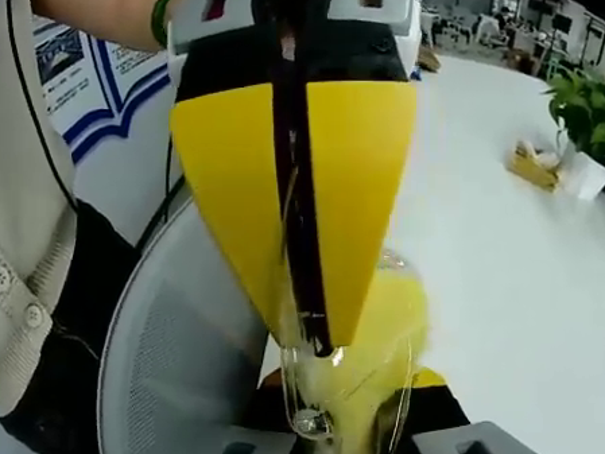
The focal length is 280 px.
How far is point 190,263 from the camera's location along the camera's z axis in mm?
339

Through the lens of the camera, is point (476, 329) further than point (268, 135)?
Yes

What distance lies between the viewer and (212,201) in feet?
0.229

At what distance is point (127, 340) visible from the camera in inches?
9.59

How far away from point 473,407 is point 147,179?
1.916 metres

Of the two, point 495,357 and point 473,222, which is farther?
point 473,222

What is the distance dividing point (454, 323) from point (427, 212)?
22.6cm

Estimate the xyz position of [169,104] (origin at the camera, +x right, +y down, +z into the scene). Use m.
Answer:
(-0.928, -0.809, 1.642)

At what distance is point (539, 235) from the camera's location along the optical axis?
1.371 ft

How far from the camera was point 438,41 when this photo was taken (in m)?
4.199

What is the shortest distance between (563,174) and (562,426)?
57.7 cm

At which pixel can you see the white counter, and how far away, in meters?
[554, 279], 0.349 meters

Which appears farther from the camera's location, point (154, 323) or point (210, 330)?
point (210, 330)

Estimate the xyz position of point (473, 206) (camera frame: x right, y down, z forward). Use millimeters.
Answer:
(336, -43, 490)

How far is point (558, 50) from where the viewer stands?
9.210 ft

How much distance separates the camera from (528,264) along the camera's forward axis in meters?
0.381

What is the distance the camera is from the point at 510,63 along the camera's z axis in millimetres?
3672

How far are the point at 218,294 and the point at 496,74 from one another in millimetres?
1653
